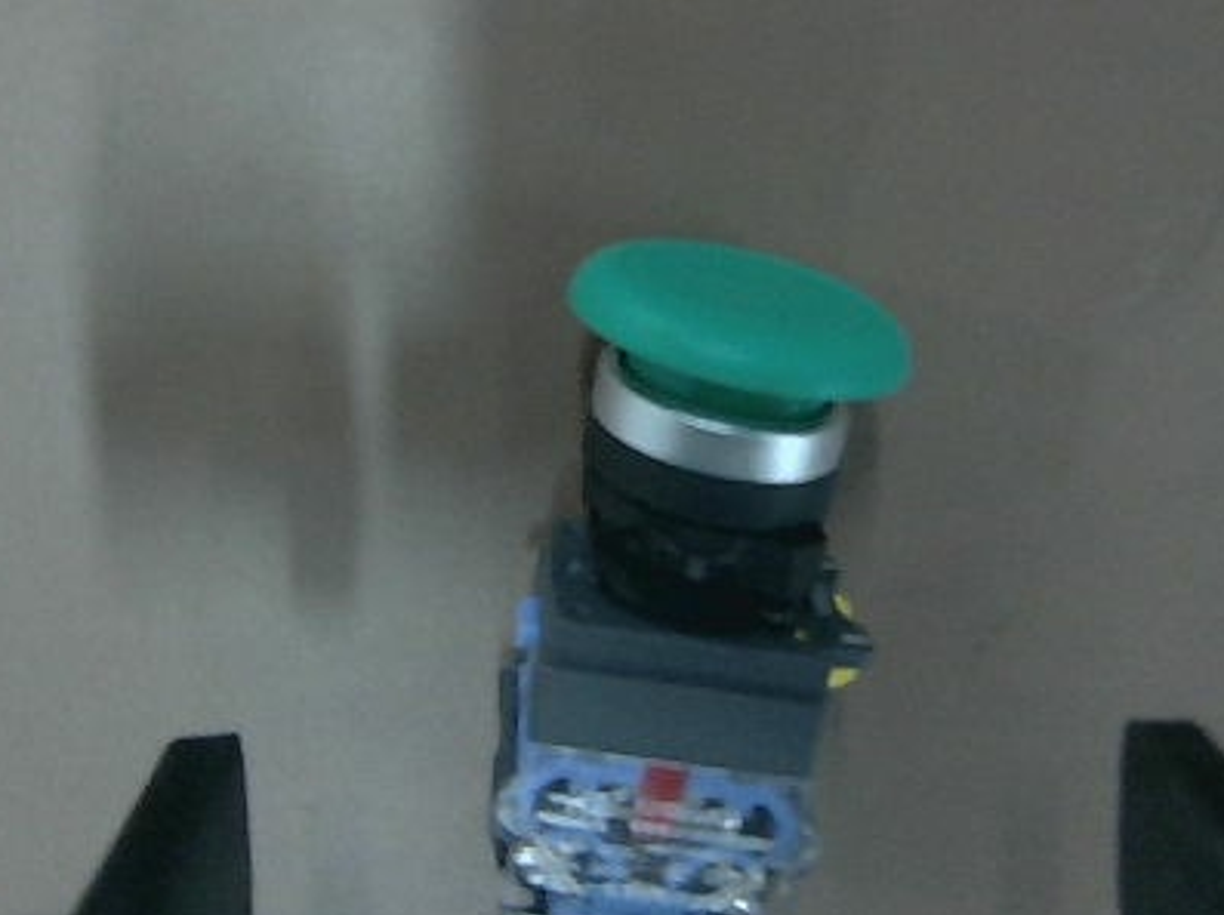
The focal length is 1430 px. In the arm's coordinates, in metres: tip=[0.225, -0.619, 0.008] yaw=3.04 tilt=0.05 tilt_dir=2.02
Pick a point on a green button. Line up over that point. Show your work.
Green button: at (713, 568)
Spot straight below the gripper: (669, 750)
Gap right in the picture ≈ 0.005 m
Gap up in the picture ≈ 0.022 m
Picture right, in the arm's axes = (cos(yaw), sin(yaw)) = (cos(3.04), sin(3.04)) = (-0.995, 0.101)
Picture up, in the arm's axes = (-sin(yaw), cos(yaw)) = (-0.101, -0.995)
Move = gap right × picture right + gap up × picture up = 0.005 × (-0.995, 0.101) + 0.022 × (-0.101, -0.995) = (-0.007, -0.021) m
New position = tip + move = (0.225, -0.619) + (-0.007, -0.021) = (0.218, -0.640) m
Length of the move = √((-0.007)² + (-0.021)²) = 0.022 m
Lined up already (within 0.02 m)? 0.022 ≥ 0.02, so no
